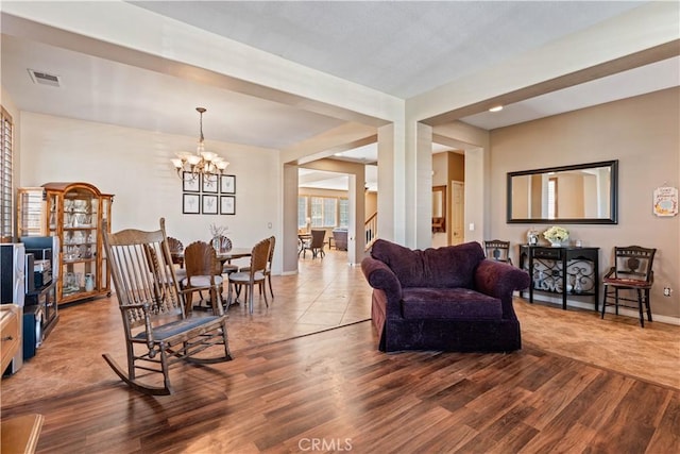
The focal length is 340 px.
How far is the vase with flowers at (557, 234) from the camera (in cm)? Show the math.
Edges: (542, 235), (569, 235)
Real size ≈ 37.4 cm
Apparent size = 569 - 542 = 27 px
Distance from the camera = focal length · real size / apparent size = 340 · 37.4 / 27 = 471.0 cm
